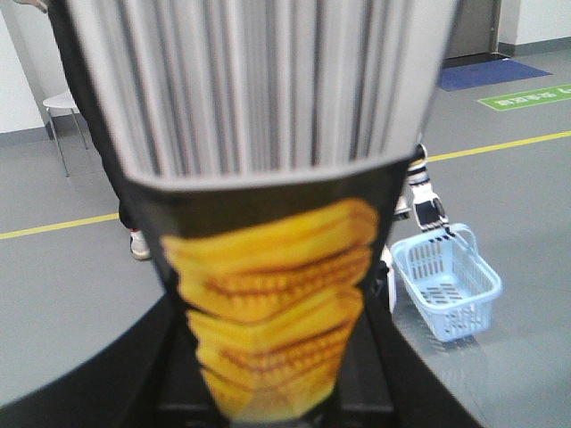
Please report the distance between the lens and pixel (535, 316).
1392mm

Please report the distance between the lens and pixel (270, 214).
65mm

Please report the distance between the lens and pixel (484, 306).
1232mm

